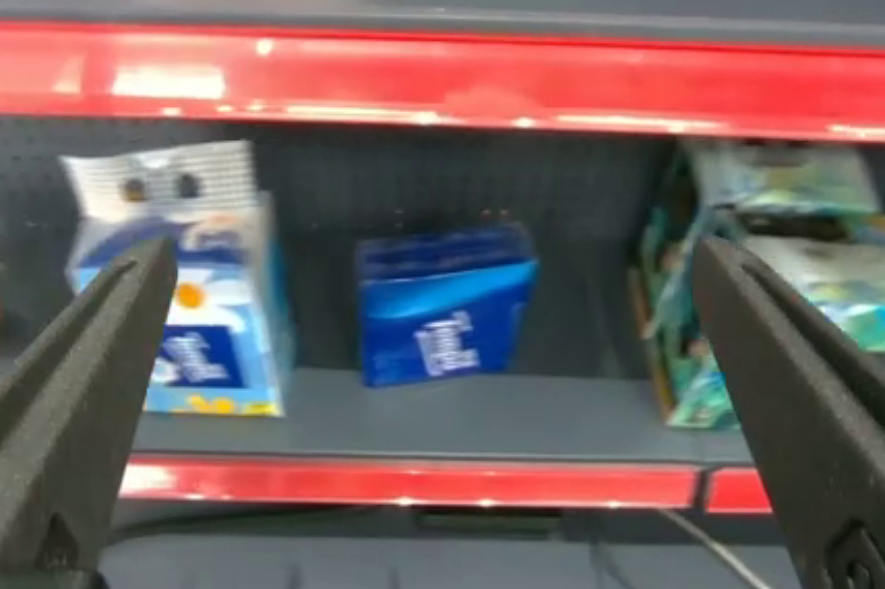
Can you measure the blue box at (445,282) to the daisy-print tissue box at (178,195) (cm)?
Somewhere around 23.1 centimetres.
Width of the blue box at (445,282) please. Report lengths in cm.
About 15.3 centimetres, judging by the image.
